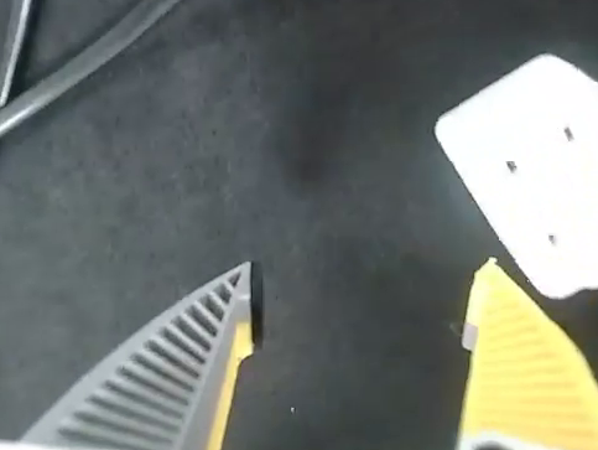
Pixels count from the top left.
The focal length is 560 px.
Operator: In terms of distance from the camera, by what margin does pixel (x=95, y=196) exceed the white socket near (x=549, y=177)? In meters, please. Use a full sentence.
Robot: The depth of pixel (x=95, y=196) minus the depth of the white socket near (x=549, y=177) comes out to 0.026 meters.
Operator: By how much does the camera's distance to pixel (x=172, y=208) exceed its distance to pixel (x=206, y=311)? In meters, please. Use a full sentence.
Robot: Depth-wise, pixel (x=172, y=208) exceeds pixel (x=206, y=311) by 0.032 meters.
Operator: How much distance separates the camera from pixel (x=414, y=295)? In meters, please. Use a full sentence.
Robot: Pixel (x=414, y=295) is at a depth of 0.159 meters.
